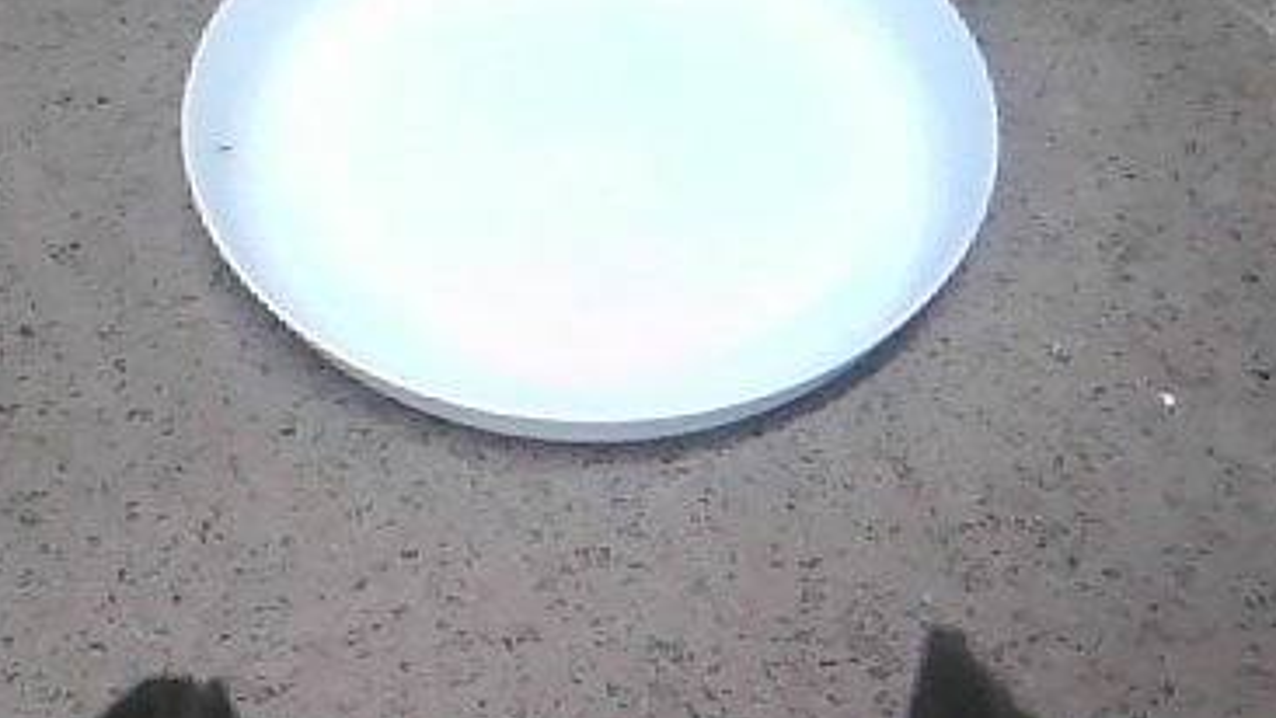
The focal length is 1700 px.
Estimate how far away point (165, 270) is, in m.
0.38
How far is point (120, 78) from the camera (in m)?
0.42
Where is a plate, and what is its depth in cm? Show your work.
Location: (590, 141)
Edges: (186, 144), (995, 144)
Size in the image = 995 - 186 = 809 px
Real size ≈ 18.2 cm
Depth = focal length * real size / size in the image = 1700 * 18.2 / 809 = 38.2 cm
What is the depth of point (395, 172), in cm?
39.7
